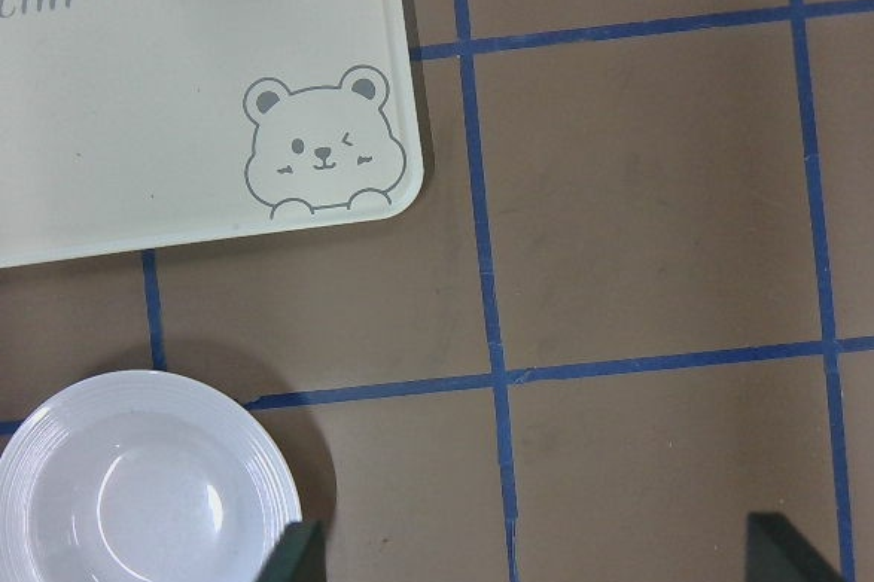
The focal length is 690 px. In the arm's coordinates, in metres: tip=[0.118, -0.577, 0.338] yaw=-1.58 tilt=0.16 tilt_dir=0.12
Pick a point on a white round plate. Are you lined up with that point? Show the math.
White round plate: pixel (143, 505)
Going straight down, the gripper lands at: (509, 383)
Offset right in the picture ≈ -0.267 m
Offset up in the picture ≈ -0.081 m
Picture right, in the arm's axes = (cos(yaw), sin(yaw)) = (cos(-1.58), sin(-1.58)) = (-0.009, -1.000)
Picture up, in the arm's axes = (-sin(yaw), cos(yaw)) = (1.000, -0.009)
Move = offset right × picture right + offset up × picture up = -0.267 × (-0.009, -1.000) + (-0.081) × (1.000, -0.009) = (-0.079, 0.268) m
New position = tip + move = (0.118, -0.577) + (-0.079, 0.268) = (0.039, -0.309) m
Distance to move = √((-0.079)² + 0.268²) = 0.279 m
Lined up (within 0.02 m)? 0.279 ≥ 0.02, so no
